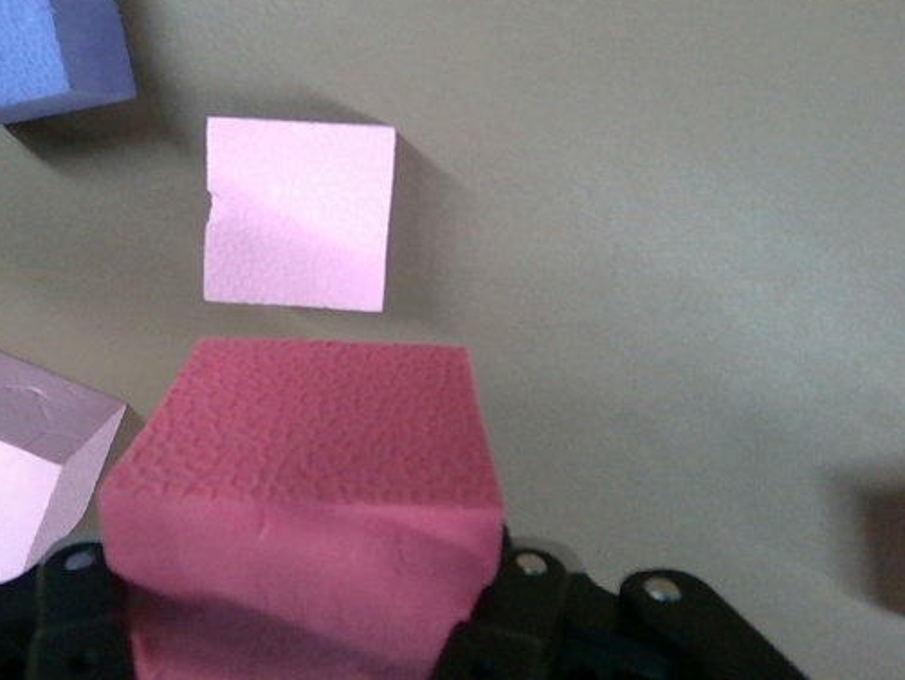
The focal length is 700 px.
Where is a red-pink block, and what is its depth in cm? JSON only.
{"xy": [305, 486], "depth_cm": 10.3}
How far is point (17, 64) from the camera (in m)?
0.22
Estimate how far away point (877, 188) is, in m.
0.28
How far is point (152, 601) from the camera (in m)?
0.10
